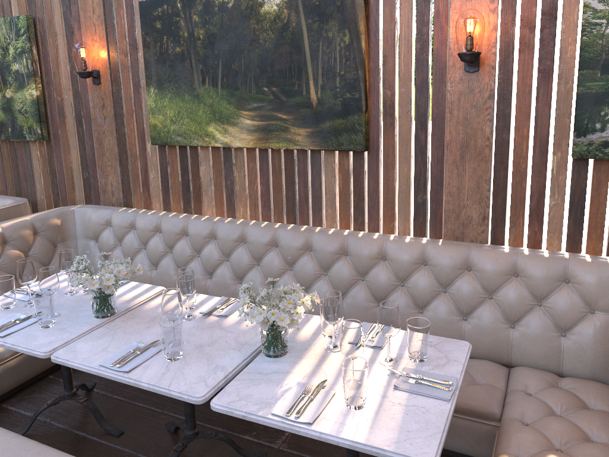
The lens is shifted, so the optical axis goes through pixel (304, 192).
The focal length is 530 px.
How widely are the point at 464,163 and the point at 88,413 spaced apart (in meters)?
2.52

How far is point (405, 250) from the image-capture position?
9.82ft

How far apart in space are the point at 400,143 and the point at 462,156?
1.19 feet

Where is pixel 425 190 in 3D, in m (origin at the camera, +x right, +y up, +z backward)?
(0.71, 0.01, -3.09)

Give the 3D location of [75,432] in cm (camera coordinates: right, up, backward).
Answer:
(-121, -126, -277)

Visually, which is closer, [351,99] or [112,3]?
[351,99]

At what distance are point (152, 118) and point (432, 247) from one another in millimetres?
2160

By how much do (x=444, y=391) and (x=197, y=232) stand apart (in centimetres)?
217

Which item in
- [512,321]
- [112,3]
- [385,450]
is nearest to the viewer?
[385,450]

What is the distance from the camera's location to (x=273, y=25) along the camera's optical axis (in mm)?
3224

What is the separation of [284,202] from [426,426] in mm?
2055

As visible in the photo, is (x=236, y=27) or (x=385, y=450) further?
(x=236, y=27)

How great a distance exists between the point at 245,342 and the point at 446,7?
2.02 m

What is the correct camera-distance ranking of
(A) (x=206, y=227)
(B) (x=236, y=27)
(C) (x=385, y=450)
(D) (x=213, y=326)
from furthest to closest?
(A) (x=206, y=227) → (B) (x=236, y=27) → (D) (x=213, y=326) → (C) (x=385, y=450)

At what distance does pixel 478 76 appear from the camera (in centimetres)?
283

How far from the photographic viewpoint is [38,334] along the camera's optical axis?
94.7 inches

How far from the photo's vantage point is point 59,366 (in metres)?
3.39

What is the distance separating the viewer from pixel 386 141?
313 cm

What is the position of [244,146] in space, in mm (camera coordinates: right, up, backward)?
(-400, 307, -3487)

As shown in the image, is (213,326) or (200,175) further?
(200,175)

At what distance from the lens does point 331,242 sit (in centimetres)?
319

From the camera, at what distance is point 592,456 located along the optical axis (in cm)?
204

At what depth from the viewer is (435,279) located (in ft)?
9.59
